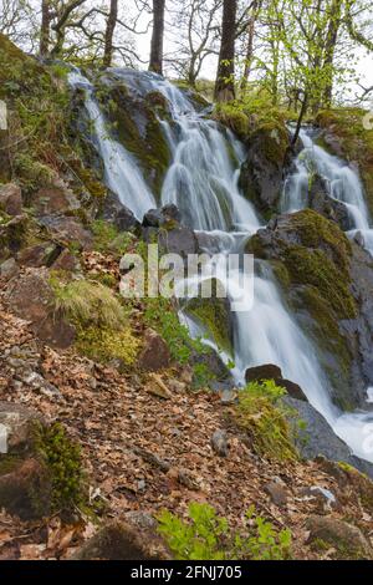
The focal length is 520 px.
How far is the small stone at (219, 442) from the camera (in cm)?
426.6
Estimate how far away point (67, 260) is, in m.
5.605
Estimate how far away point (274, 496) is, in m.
3.912
